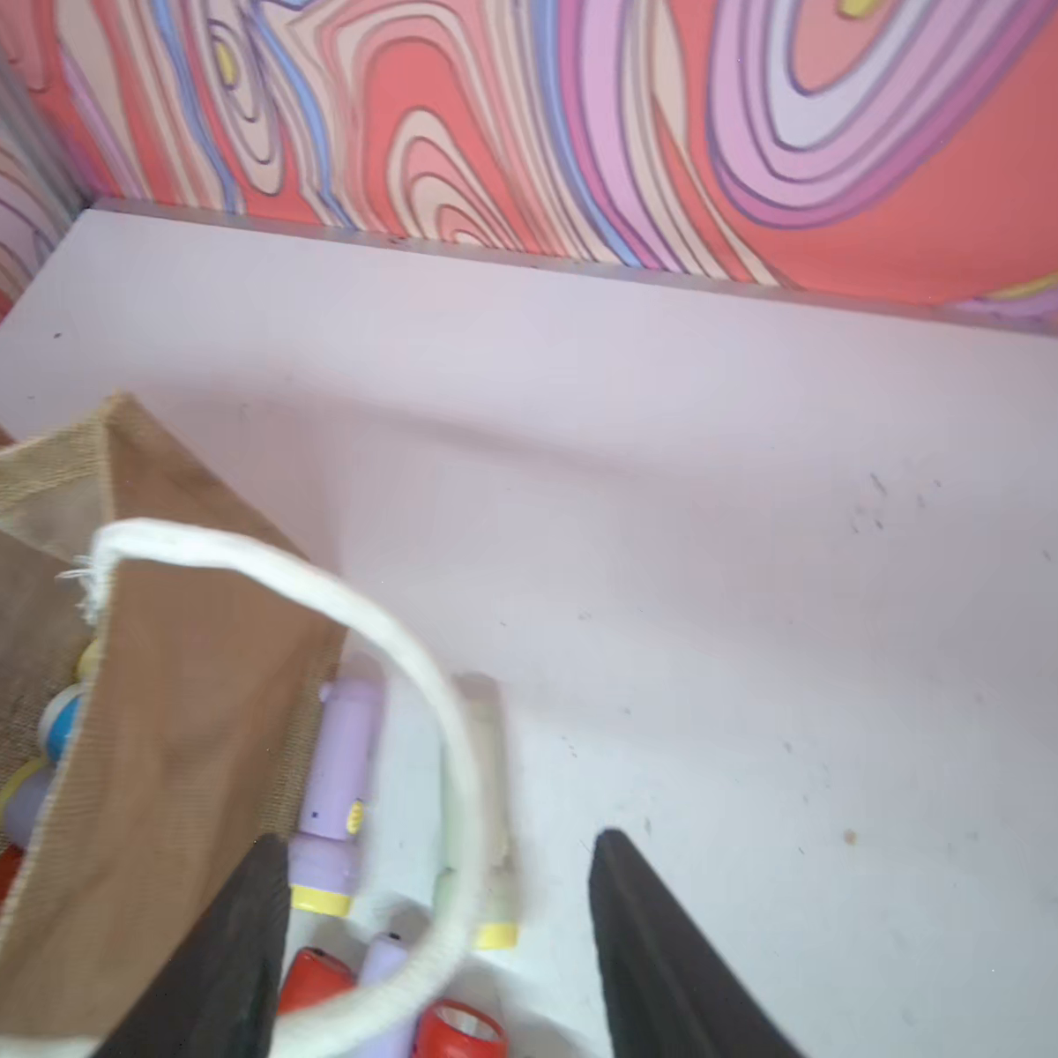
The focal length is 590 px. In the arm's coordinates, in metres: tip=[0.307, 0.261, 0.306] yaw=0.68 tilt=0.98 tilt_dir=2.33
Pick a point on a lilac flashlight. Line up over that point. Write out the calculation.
Lilac flashlight: pixel (332, 813)
Spot straight below the gripper: (499, 878)
Error right in the image ~ -0.093 m
Error up in the image ~ 0.030 m
Image right, in the arm's axes = (cos(yaw), sin(yaw)) = (cos(0.68), sin(0.68)) = (0.778, 0.629)
Image up, in the arm's axes = (-sin(yaw), cos(yaw)) = (-0.629, 0.778)
Move = error right * image right + error up * image up = -0.093 * (0.778, 0.629) + 0.030 * (-0.629, 0.778) = (-0.091, -0.035) m
Target = tip + move = (0.307, 0.261) + (-0.091, -0.035) = (0.216, 0.226) m
Distance to move = sqrt((-0.091)**2 + (-0.035)**2) = 0.097 m
Lined up to begin with (within 0.02 m)? 0.097 >= 0.02, so no
